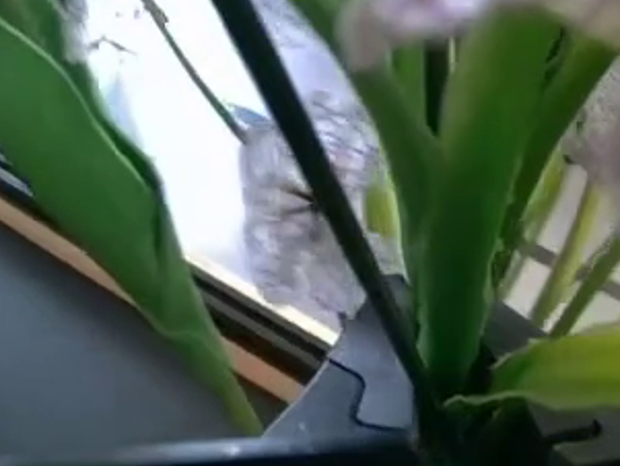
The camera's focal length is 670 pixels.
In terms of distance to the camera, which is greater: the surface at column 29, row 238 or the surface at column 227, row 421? the surface at column 29, row 238
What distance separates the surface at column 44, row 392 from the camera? 36.9 cm
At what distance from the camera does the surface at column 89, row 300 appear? 42.0 cm
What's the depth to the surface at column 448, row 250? 8.3 cm
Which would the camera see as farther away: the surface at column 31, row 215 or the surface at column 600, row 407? the surface at column 31, row 215
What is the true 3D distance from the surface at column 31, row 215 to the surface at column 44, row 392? 14.5 cm
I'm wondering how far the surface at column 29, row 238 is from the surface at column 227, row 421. 19.2 cm
